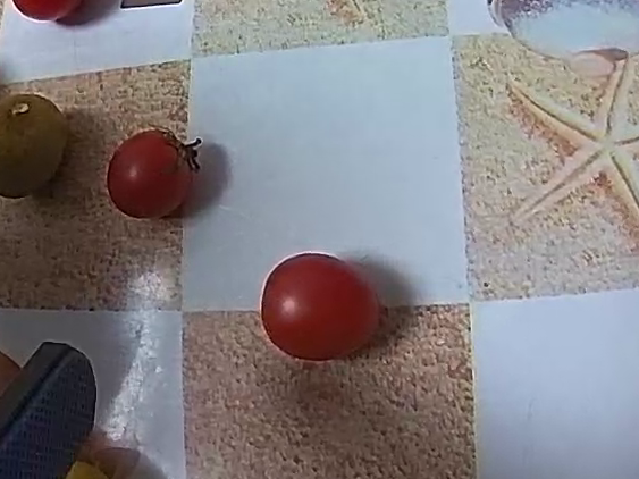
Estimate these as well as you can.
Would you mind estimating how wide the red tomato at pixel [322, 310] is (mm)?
24

